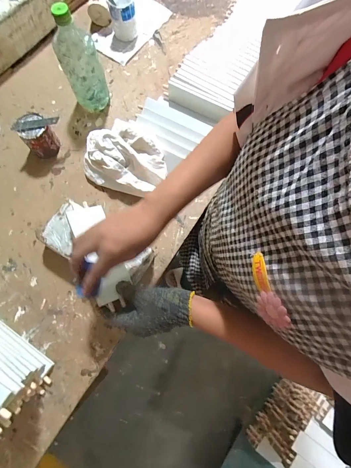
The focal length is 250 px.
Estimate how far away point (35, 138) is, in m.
0.530
